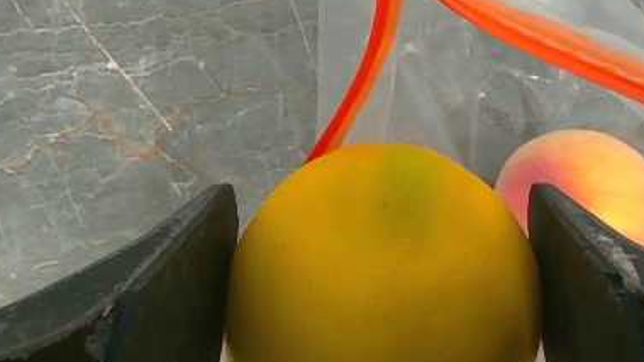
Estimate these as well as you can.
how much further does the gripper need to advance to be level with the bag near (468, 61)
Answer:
16.2 cm
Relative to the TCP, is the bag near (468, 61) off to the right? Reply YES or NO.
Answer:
YES
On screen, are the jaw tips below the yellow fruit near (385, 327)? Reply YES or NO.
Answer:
NO
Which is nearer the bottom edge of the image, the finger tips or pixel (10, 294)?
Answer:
pixel (10, 294)
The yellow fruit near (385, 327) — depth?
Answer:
11.0 cm
